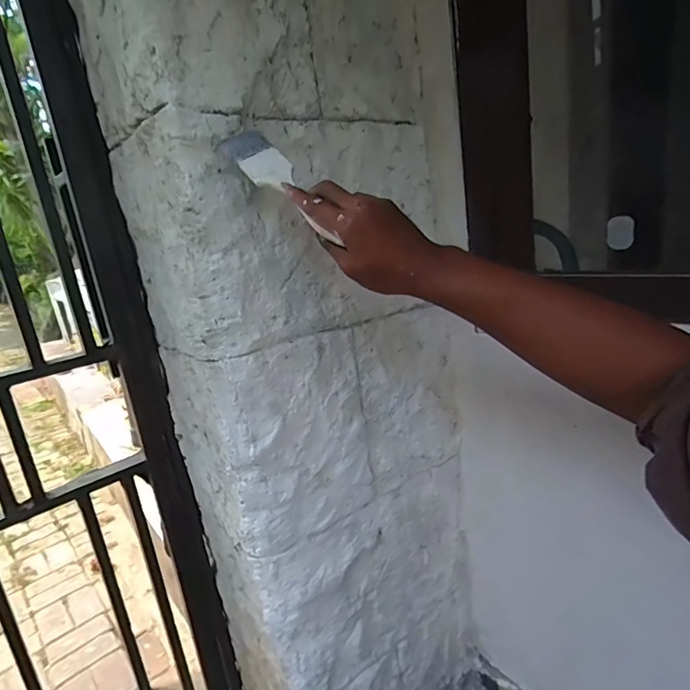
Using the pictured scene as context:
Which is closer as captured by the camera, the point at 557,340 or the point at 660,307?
the point at 557,340

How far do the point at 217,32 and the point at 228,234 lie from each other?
0.733 ft

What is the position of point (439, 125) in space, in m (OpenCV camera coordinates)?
(0.151, -0.348, 0.727)

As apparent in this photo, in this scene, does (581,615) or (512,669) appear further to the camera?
(512,669)

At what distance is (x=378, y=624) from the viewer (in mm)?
807

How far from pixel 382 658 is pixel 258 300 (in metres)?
0.68

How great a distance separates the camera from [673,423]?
362 mm

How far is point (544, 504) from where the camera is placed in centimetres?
79.6

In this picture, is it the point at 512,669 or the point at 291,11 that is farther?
the point at 512,669

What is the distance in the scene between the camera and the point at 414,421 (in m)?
0.80

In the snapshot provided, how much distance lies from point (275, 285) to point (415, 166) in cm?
31.6

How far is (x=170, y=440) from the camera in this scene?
2.585ft

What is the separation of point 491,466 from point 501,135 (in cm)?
55.8

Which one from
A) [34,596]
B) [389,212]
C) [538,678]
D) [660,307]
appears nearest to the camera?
[389,212]

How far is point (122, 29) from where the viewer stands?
1.675 ft

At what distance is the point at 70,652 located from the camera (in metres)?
1.65

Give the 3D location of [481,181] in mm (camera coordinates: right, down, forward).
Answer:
(207, -249, 695)

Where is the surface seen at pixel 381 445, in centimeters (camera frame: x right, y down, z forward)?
(6.1, 16.6, 75.8)

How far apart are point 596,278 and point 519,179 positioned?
0.17m

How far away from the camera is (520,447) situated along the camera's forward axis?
0.79 meters

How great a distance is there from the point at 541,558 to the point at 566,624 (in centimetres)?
12.2

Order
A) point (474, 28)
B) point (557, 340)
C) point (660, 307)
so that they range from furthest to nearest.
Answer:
point (474, 28) → point (660, 307) → point (557, 340)

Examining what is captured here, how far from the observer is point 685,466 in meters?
0.33
